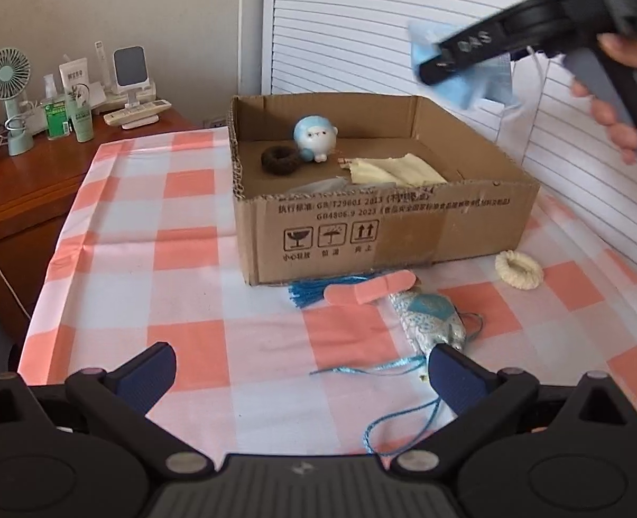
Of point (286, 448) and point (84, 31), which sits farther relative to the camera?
point (84, 31)

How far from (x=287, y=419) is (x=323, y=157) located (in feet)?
0.927

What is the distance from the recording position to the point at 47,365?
21.2cm

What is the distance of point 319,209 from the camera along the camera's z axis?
0.257m

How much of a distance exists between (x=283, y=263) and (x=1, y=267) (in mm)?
534

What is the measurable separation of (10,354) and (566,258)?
84.0 cm

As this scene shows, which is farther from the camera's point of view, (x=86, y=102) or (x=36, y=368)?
(x=86, y=102)

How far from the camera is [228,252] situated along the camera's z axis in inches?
12.71

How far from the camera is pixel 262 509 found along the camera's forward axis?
0.160 feet

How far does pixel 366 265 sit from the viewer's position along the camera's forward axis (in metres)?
0.303

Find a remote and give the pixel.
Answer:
(138, 111)

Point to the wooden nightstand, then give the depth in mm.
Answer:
(43, 173), 519 mm

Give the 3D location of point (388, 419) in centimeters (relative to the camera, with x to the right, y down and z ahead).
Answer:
(4.2, 9.5, 21.7)

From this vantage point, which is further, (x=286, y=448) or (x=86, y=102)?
(x=86, y=102)

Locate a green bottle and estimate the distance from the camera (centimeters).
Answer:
[57,118], 59.5 centimeters

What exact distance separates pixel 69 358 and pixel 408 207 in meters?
0.261

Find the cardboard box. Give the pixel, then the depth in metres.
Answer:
(381, 237), 0.288 metres

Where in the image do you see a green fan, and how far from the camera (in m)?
[7, 78], 0.500 m

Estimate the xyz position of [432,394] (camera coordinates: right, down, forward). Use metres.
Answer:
(0.072, 0.085, 0.231)

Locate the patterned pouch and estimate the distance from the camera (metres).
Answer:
(434, 321), 0.245 metres

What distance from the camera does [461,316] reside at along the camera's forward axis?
284 millimetres

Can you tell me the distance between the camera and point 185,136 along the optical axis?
49.5 centimetres

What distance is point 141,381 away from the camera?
0.349 feet
